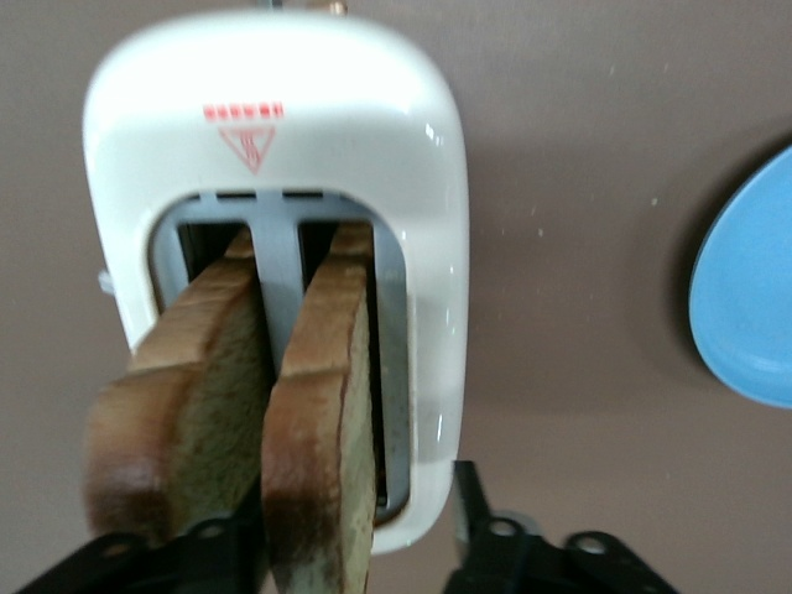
**Question:** What left/right and up/down correction puts the blue plate seen at (748, 297) dead ahead of the jaws?
**Answer:** right: 0.243 m, up: 0.052 m

**Question:** By how much should the gripper move forward to bring its tips level with the blue plate seen at (748, 297)?
**Answer:** 0.160 m

